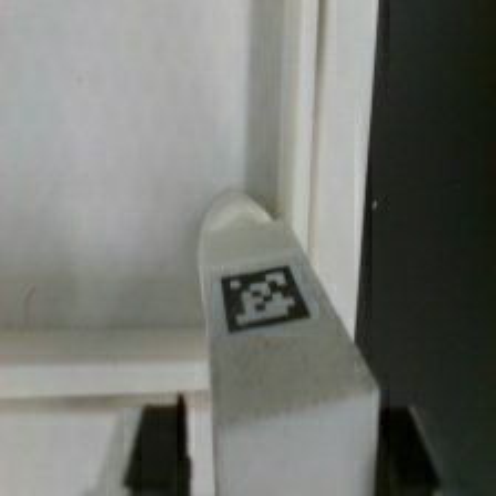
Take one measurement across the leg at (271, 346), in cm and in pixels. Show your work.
Physical size ~ 3.1 cm
Endpoints: (209, 351), (350, 340)
Apparent size = sqrt((350 - 209)**2 + (351 - 340)**2) = 141 px
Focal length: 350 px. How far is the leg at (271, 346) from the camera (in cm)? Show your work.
Depth = focal length * physical size / apparent size = 350 * 3.1 / 141 = 7.7 cm
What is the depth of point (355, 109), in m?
0.134
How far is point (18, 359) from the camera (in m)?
0.123
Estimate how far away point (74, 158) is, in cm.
14.2
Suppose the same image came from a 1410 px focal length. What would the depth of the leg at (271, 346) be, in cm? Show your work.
Depth = focal length * physical size / apparent size = 1410 * 3.1 / 141 = 31.0 cm
